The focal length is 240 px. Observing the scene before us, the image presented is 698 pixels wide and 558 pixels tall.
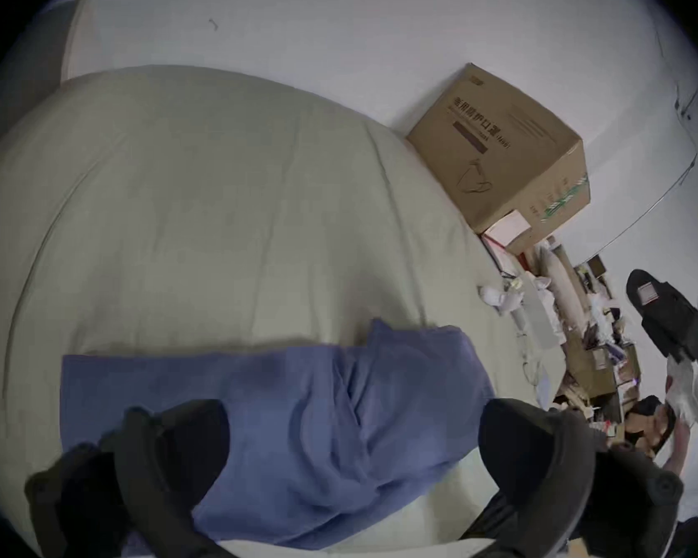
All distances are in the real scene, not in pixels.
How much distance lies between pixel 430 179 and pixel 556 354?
0.826m

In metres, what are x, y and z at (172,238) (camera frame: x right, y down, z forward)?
(-0.171, -0.042, 0.187)

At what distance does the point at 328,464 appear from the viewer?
0.449ft

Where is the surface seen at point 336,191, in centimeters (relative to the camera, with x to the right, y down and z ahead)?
(-2.0, -14.4, 36.9)

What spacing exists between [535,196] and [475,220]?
9.16 inches

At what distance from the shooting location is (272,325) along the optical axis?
20.0cm

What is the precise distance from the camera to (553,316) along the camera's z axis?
24.97 inches

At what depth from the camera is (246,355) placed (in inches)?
6.50

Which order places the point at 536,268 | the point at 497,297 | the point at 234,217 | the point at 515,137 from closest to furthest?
the point at 234,217 < the point at 497,297 < the point at 515,137 < the point at 536,268

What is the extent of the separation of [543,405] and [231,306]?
69.8cm

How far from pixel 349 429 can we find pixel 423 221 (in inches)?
17.29

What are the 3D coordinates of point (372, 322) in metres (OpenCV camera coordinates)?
(0.026, 0.048, 0.255)

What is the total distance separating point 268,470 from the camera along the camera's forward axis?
0.397 feet

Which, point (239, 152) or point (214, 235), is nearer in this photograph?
point (214, 235)

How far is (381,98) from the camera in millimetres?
788

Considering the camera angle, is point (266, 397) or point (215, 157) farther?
point (215, 157)

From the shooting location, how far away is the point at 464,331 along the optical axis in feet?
1.170

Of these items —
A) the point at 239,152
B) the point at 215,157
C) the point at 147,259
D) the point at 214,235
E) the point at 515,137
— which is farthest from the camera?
the point at 515,137

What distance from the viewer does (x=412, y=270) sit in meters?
0.359

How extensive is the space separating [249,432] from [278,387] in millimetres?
40

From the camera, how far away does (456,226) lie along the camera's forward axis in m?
0.608

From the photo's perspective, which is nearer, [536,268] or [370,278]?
[370,278]

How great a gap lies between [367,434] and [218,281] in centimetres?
18.3
